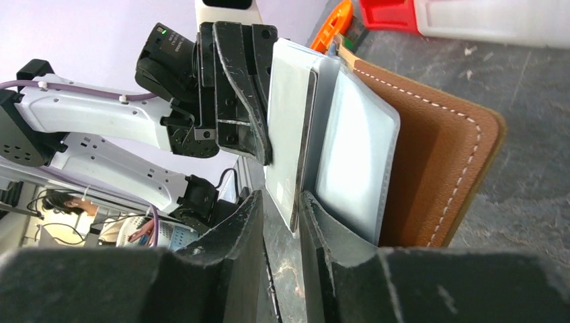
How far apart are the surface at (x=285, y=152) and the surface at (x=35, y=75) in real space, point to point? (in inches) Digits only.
15.2

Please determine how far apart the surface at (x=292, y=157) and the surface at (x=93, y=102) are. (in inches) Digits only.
12.5

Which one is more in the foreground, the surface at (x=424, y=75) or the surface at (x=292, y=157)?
surface at (x=292, y=157)

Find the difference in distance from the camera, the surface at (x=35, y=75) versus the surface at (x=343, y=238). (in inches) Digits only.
11.0

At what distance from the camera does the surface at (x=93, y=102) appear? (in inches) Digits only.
13.9

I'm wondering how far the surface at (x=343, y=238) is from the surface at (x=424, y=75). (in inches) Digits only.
10.4

